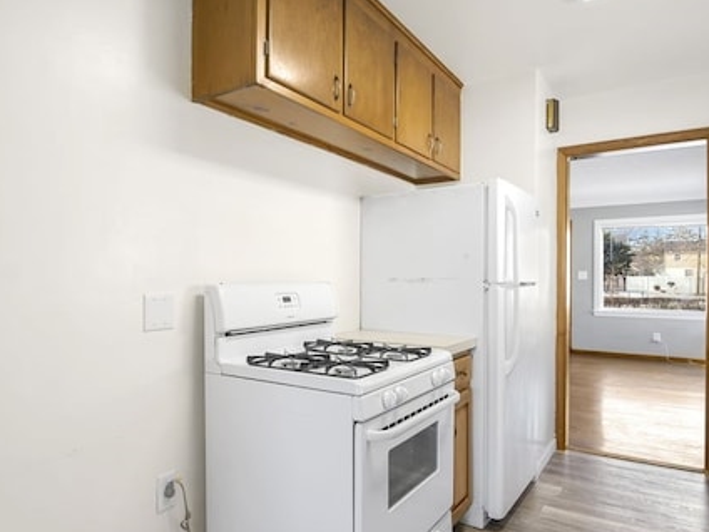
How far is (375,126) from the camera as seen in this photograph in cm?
233

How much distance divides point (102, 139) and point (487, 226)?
172 centimetres

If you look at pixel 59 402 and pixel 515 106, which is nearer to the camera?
pixel 59 402

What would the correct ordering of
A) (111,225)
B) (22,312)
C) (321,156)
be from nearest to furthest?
(22,312)
(111,225)
(321,156)

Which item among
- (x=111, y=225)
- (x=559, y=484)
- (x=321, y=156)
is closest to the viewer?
(x=111, y=225)

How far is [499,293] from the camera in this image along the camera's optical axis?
8.14 feet

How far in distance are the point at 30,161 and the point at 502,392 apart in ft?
7.21

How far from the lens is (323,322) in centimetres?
230

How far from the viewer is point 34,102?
1328mm

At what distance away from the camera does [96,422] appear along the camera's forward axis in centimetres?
146

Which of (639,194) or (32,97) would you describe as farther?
(639,194)

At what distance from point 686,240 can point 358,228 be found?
6797 mm

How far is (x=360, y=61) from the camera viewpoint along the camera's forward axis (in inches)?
87.4

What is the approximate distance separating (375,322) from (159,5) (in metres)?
1.80

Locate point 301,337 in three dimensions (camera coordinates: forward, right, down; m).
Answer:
(2.16, -0.24, 0.31)

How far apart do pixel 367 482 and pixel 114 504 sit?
804mm

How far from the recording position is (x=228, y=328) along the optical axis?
1.76 m

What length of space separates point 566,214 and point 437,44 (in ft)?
5.24

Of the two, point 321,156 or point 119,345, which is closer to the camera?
point 119,345

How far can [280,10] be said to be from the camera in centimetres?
173

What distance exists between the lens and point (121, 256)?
155cm

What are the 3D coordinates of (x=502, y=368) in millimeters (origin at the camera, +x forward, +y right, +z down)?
(2509, 697, 498)

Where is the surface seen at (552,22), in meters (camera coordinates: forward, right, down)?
(2.65, 0.96, -1.20)
